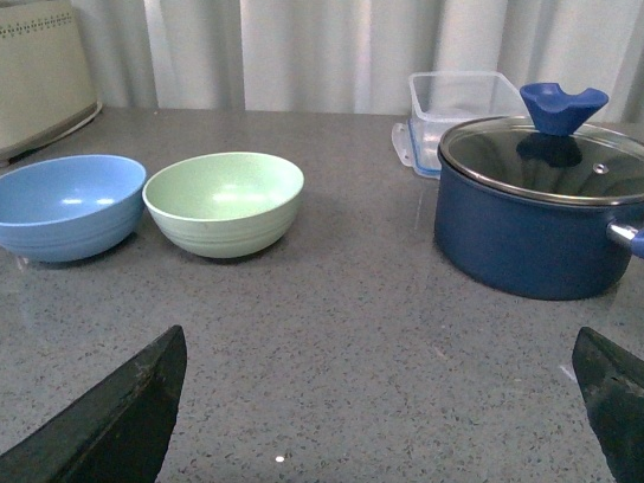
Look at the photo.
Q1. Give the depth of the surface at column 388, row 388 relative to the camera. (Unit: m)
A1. 0.281 m.

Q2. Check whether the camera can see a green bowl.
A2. Yes.

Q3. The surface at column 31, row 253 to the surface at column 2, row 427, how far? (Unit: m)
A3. 0.148 m.

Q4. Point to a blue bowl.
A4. column 58, row 205

